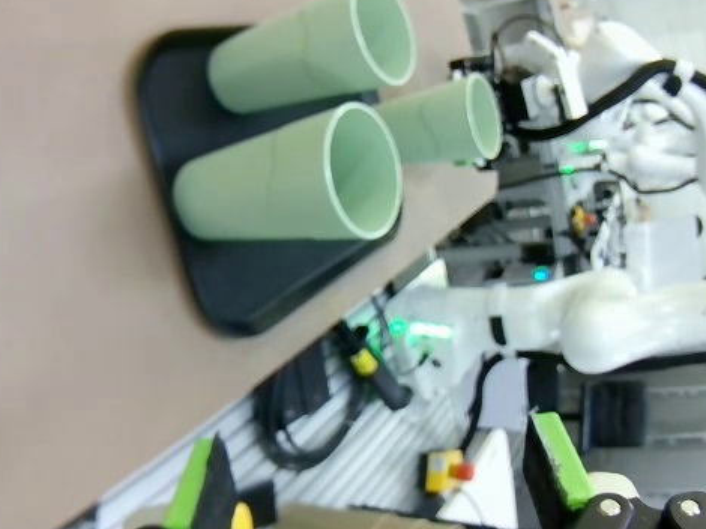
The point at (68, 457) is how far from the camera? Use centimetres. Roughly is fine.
Close to 32 centimetres.
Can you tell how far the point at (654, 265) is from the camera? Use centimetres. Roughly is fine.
Looks like 200 centimetres.
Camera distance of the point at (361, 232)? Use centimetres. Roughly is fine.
Depth: 33 centimetres.
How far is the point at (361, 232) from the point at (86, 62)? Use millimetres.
approx 233 millimetres
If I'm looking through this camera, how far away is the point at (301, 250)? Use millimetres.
It's 529 millimetres away.
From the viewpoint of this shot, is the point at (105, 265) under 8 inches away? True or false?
false
